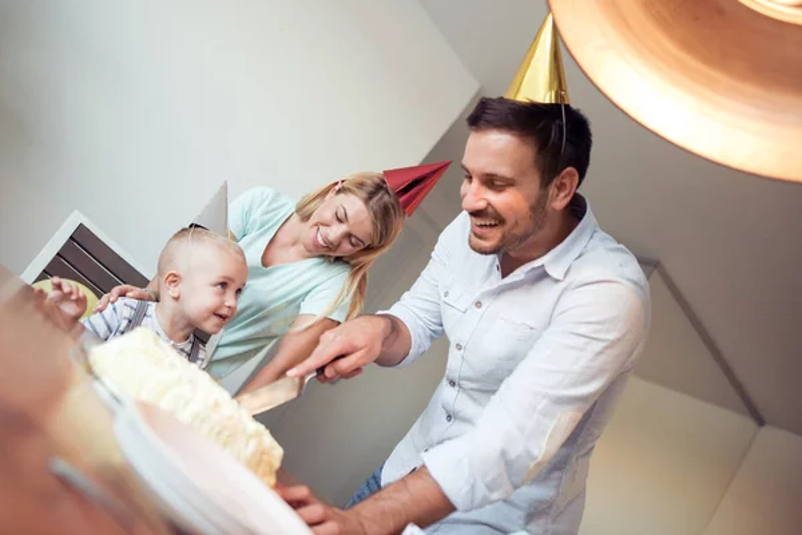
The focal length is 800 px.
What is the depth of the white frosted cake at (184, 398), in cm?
66.9
